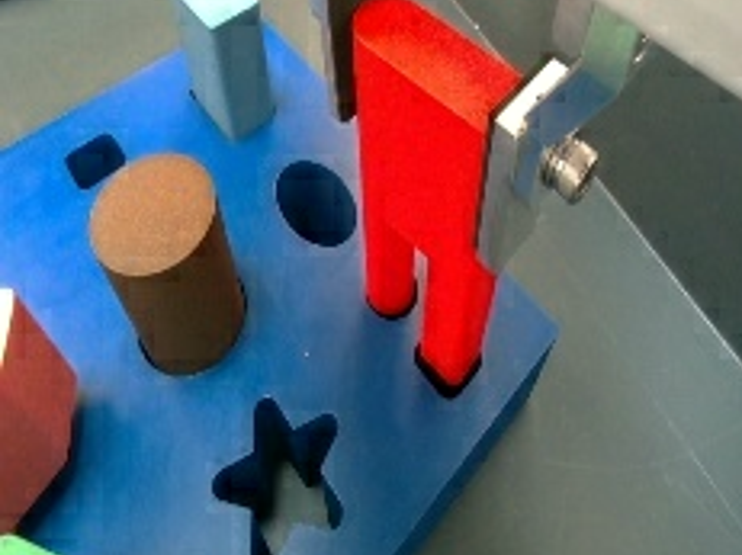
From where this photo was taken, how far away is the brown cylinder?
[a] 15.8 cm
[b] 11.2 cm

a

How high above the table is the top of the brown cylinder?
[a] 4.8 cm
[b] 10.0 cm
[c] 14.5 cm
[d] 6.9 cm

b

